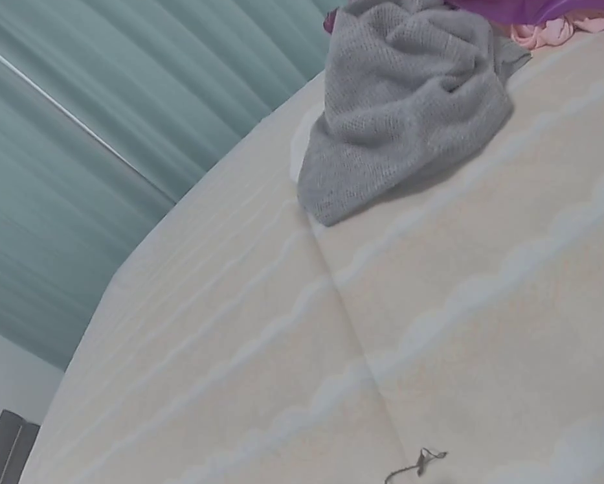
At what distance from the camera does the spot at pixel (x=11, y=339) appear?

1839 mm

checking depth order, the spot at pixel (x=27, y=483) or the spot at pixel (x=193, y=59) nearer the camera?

the spot at pixel (x=27, y=483)

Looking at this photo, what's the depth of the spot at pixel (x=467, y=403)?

102 mm

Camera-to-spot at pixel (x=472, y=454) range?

88 mm

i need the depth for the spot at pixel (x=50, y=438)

522 mm

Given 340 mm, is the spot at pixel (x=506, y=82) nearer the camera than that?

yes

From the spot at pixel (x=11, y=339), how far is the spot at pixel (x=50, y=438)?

2001 mm

